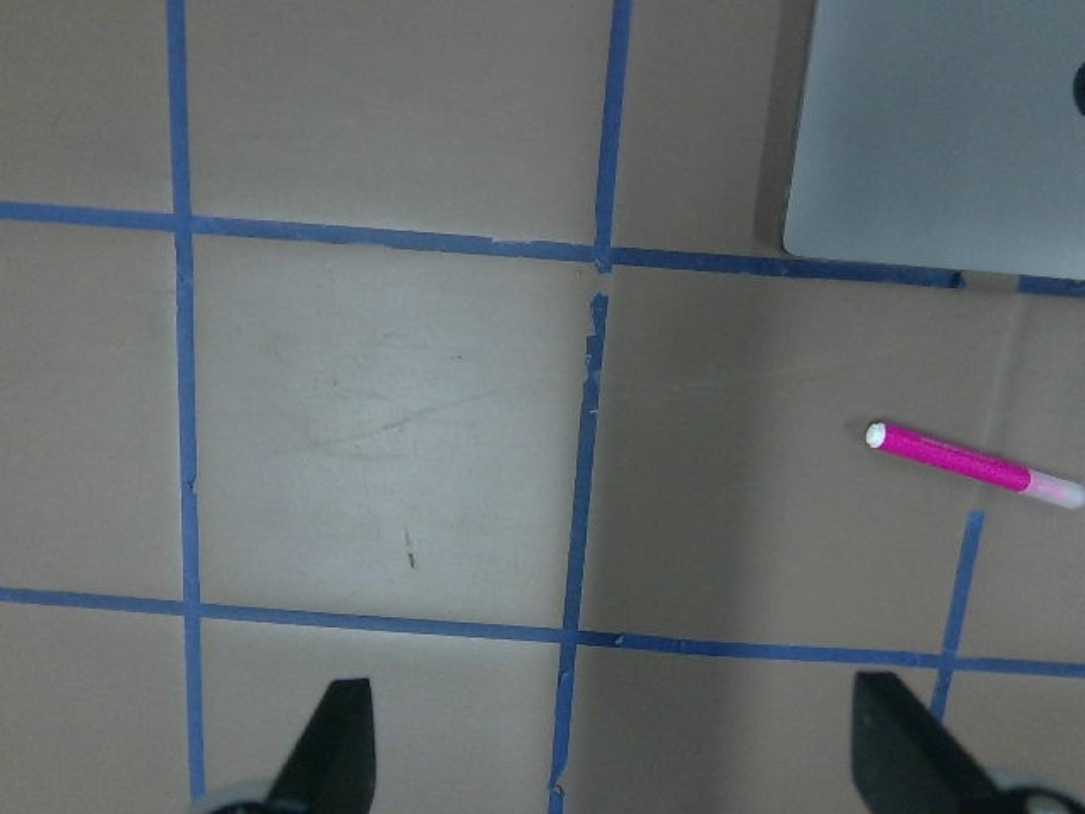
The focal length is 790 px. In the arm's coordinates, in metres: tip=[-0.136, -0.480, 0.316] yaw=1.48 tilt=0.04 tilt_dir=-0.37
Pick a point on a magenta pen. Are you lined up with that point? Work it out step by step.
Magenta pen: pixel (890, 440)
Going straight down, the gripper lands at: (577, 426)
Gap right in the image ≈ 0.182 m
Gap up in the image ≈ -0.011 m
Image right, in the arm's axes = (cos(yaw), sin(yaw)) = (cos(1.48), sin(1.48)) = (0.091, 0.996)
Image up, in the arm's axes = (-sin(yaw), cos(yaw)) = (-0.996, 0.091)
Move = gap right × image right + gap up × image up = 0.182 × (0.091, 0.996) + (-0.011) × (-0.996, 0.091) = (0.028, 0.180) m
Goal = tip + move = (-0.136, -0.480) + (0.028, 0.180) = (-0.108, -0.300) m
Length of the move = √(0.028² + 0.180²) = 0.182 m
Lined up (within 0.02 m)? 0.182 ≥ 0.02, so no
